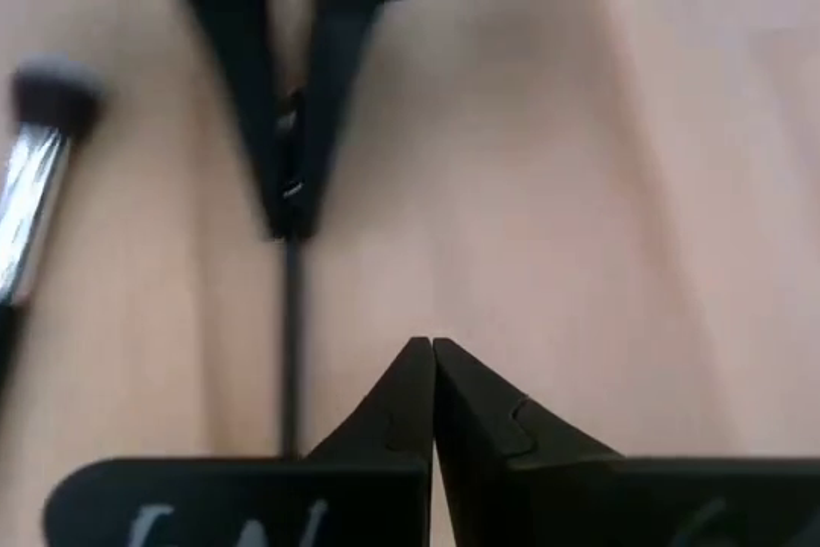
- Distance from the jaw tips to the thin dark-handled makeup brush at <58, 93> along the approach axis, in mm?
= 50
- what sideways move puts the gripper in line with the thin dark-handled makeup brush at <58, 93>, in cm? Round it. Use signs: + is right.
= -10
